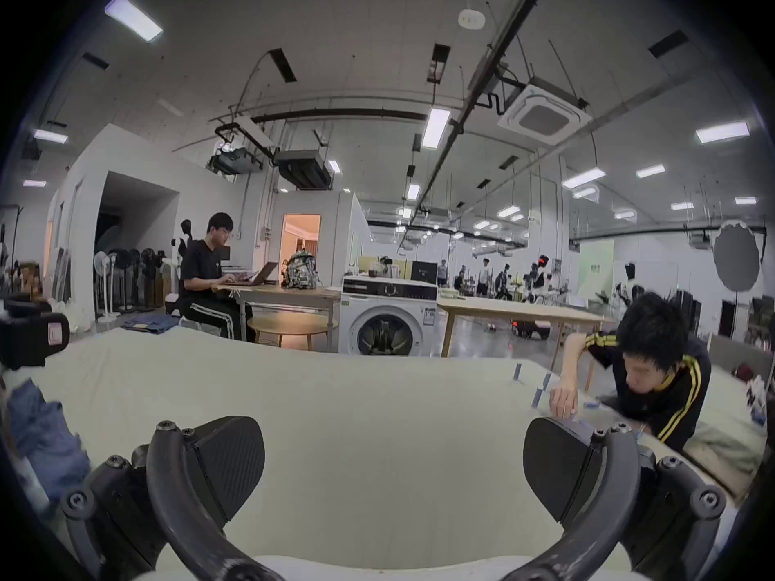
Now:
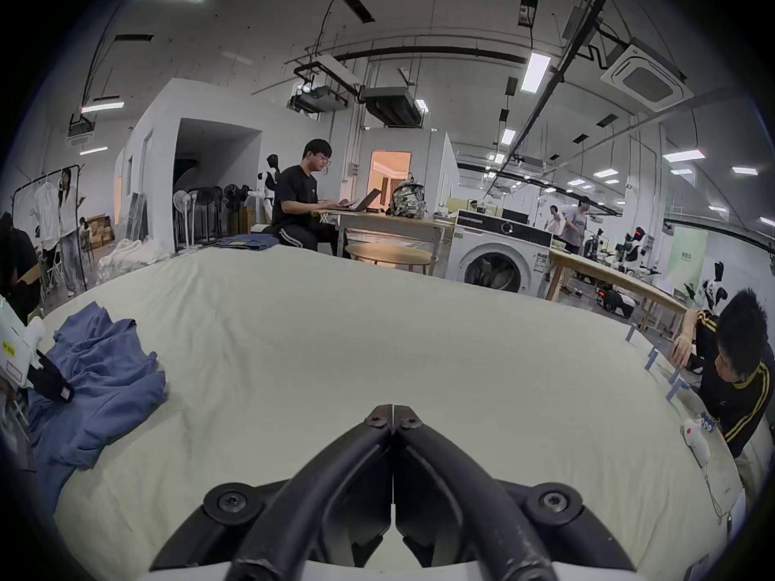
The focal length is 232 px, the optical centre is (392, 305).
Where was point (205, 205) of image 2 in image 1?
[123, 269]
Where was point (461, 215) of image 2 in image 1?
[346, 283]
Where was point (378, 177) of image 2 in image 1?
[292, 239]
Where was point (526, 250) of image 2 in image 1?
[413, 307]
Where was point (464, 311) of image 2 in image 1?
[326, 388]
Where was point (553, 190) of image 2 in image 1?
[461, 235]
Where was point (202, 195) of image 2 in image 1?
[121, 258]
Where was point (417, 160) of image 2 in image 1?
[326, 222]
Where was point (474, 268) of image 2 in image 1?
[371, 329]
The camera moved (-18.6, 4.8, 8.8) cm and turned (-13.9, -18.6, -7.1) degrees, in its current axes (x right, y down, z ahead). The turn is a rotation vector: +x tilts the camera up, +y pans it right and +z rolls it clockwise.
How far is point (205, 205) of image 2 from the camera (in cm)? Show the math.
In image 1: (123, 269)
Lens distortion: too large to triangulate
Depth ≈ 326.1 cm
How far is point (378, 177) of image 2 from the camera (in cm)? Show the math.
In image 1: (292, 239)
Lens distortion: too large to triangulate
Depth ≈ 624.1 cm
